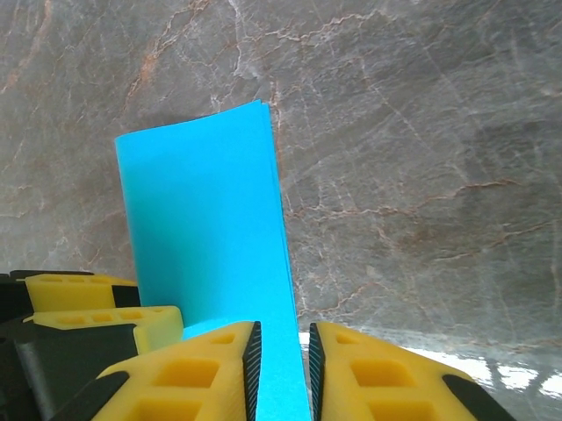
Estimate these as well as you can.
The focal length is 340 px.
**depth from camera for the point at 55,75
Reply in plain English.**
I'd say 23.1 centimetres.

**distance camera the point at 44,358
Reply in plain English.**
About 11.4 centimetres from the camera.

**What is the depth value of the point at 101,26? Reply in plain English.**
19.9 centimetres, roughly.

